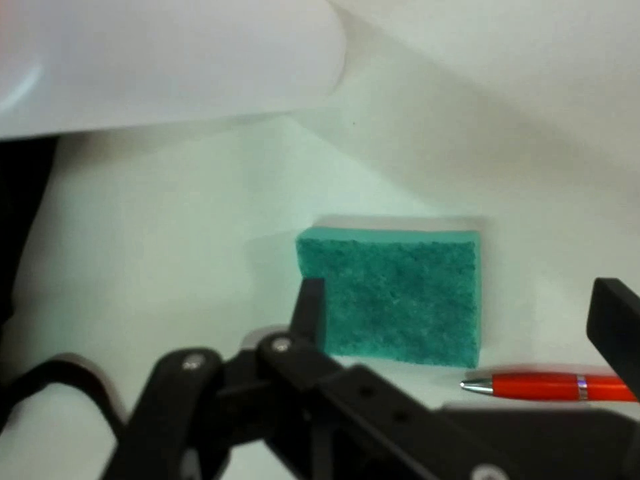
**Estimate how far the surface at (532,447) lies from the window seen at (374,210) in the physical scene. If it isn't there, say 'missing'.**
missing

**Give a pixel on the red pen, and its distance along the optical axis in cm. If it isn't there, say 'missing'.**
(537,387), 21.3 centimetres

**What depth would a depth sensor at the camera report for the surface at (347,307)?**
I'd estimate 22.6 centimetres.

